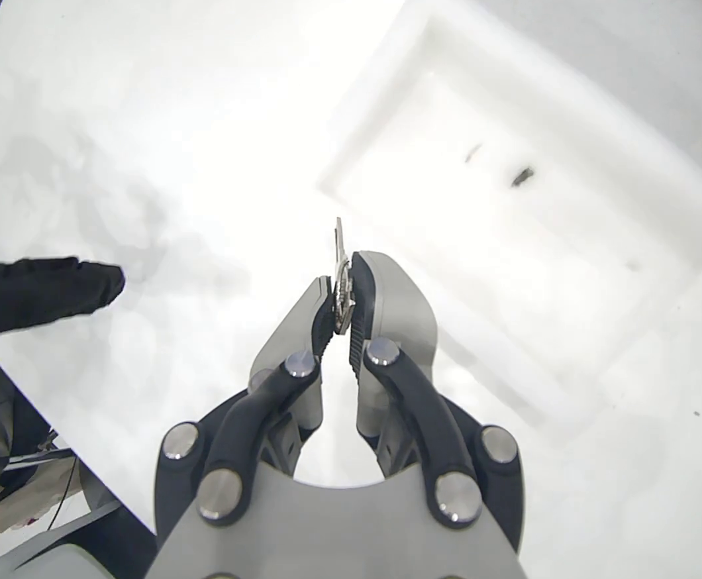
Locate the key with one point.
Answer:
(339, 258)

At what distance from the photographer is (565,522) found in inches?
10.12

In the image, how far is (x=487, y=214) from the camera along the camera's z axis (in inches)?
8.46

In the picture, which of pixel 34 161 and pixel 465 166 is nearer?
pixel 465 166

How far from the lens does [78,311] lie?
0.229 meters

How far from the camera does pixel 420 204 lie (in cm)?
22.6

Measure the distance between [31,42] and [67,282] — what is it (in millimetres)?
296

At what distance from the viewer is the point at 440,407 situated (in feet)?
0.251

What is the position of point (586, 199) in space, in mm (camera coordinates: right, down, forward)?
(150, -57, 192)

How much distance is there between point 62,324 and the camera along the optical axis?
34.1 centimetres

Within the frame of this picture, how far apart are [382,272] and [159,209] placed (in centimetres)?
27.0

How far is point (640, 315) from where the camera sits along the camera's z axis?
20.3 cm

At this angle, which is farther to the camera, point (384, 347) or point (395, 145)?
point (395, 145)

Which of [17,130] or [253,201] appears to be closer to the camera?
[253,201]

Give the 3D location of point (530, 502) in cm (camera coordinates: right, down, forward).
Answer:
(15.2, 18.1, 26.1)

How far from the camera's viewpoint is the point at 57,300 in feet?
0.695

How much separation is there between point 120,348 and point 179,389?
80 millimetres

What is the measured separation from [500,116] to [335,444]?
0.294m
